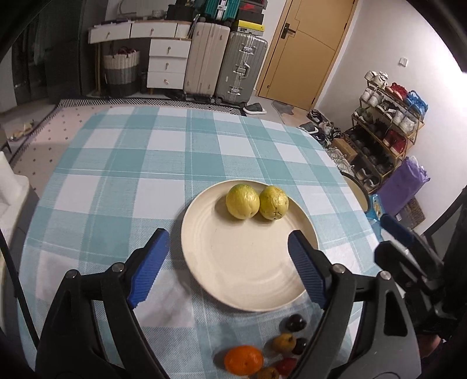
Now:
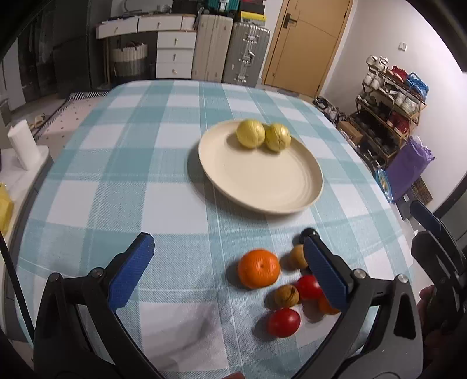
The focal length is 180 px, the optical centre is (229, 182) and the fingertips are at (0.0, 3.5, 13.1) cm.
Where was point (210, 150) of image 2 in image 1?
[196, 224]
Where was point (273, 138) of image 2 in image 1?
[268, 208]
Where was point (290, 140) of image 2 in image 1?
[287, 208]
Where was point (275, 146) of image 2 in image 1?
[270, 217]
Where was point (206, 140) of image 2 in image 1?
[192, 212]
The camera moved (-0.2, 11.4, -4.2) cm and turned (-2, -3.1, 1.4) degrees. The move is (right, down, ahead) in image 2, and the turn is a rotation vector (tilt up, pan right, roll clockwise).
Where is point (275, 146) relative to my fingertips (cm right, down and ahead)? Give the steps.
Match in image 1: (270, 217)
Lens distortion: small
Corrected for the turn = (270, 217) rotated by (2, 3.1, -1.4) degrees = (281, 210)
Disparity in y = 210 − 146 = 64 px
Pixels from centre = 210 − 182 = 28 px
Depth = (focal length × move down − pixels from centre × move ahead) ÷ disparity = (180 × 11.4 − 28 × (-4.2)) ÷ 64 = (2052 − (-117.6)) ÷ 64 = 2169.6 ÷ 64 = 33.9 cm
Right of the camera ≈ 9.0 cm
Down from the camera ≈ -7.1 cm
Offset = (right, down, depth) − fingertips = (9.0, -7.1, 33.9) − (0.0, 3.5, 13.1) = (9.0, -10.6, 20.8) cm
Between the fingers? no
